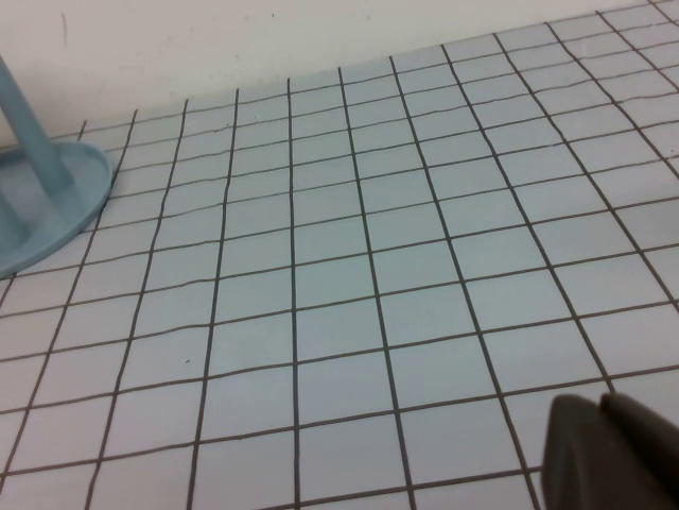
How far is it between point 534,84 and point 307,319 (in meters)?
0.265

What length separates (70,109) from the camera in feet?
1.737

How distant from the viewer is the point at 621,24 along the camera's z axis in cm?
51.7

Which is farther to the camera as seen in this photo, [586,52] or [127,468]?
[586,52]

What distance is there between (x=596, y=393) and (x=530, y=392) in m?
0.026

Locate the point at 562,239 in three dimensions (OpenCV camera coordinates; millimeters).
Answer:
(124, -13, 345)

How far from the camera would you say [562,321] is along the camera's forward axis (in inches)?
11.96

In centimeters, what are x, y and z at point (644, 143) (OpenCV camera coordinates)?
(19.3, -7.3, 39.8)

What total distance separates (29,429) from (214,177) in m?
0.204

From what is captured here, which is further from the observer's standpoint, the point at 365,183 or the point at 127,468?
the point at 365,183

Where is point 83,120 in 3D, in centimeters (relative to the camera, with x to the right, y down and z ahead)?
(-20.4, -11.8, 53.4)

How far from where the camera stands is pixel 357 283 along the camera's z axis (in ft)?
1.129

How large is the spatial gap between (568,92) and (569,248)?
165mm

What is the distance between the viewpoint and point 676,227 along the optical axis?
33.9 centimetres

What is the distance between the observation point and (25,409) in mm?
314

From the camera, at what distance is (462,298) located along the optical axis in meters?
0.324

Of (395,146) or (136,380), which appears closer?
(136,380)

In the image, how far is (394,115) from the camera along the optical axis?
0.468 metres

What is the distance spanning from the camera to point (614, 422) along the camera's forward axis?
3.94 inches

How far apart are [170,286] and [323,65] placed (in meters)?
0.260

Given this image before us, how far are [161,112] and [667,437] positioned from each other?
1.615 feet
